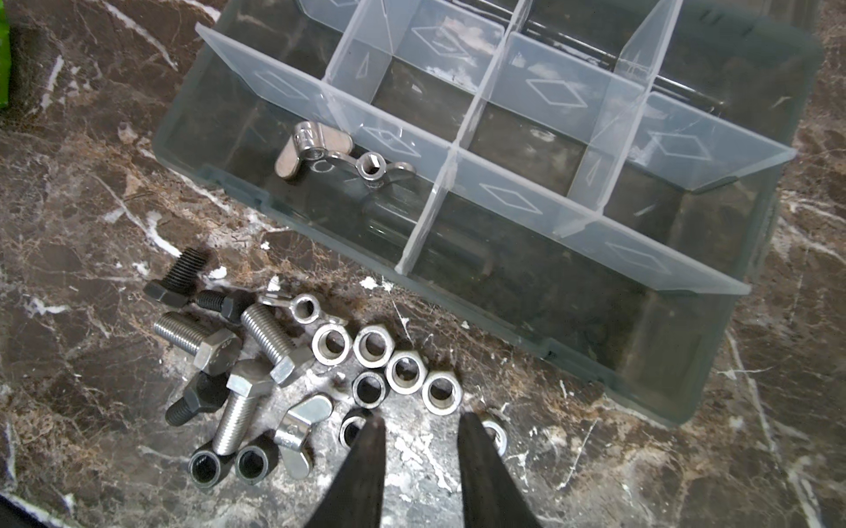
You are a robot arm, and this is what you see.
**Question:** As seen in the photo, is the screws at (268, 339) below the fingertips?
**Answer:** No.

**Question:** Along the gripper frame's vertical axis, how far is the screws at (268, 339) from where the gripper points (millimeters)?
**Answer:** Go 32 millimeters down.

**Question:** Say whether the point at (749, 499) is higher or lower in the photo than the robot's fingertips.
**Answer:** In the photo, the point at (749, 499) appears lower than the robot's fingertips.

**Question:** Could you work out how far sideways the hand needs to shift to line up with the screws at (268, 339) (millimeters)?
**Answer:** My estimate is 91 millimeters left.

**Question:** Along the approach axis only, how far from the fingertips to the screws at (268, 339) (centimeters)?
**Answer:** 7.8 centimeters.

